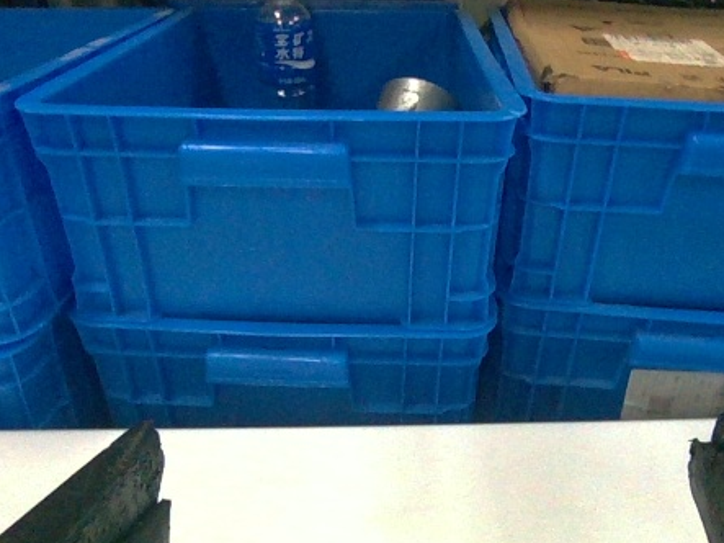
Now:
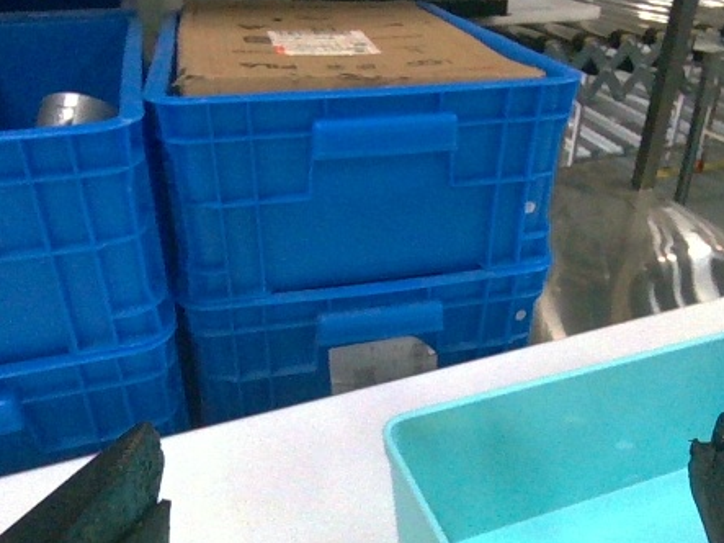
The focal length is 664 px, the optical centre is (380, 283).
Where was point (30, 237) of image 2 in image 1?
[399, 213]
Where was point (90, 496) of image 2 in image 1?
on the gripper
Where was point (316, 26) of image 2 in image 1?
[651, 32]
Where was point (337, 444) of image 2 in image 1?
[656, 472]
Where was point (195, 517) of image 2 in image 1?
[512, 513]
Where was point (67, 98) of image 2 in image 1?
[412, 84]
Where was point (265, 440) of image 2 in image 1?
[578, 451]
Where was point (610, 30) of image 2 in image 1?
out of view
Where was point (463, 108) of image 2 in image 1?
out of view
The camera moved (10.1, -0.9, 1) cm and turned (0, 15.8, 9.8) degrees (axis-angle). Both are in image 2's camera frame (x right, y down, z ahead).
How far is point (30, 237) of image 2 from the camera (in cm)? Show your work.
Match in image 1: (399, 213)
Lens distortion: small
Without the rotation = (399, 213) rotated by (0, -15.8, -9.8) degrees = (201, 224)
Shift in x = 201 - 30 = 171 px
Pixels from centre = 201 - 380 = -179 px
Depth = (focal length * move right - pixels from centre * move ahead) / shift = (664 * 10.1 - (-179) * 1) / 171 = (6706.4 - (-179)) / 171 = 6885.4 / 171 = 40.3 cm
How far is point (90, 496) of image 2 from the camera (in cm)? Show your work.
Match in image 1: it moves with the camera, so can't triangulate
Depth by eye: about 8.1 cm
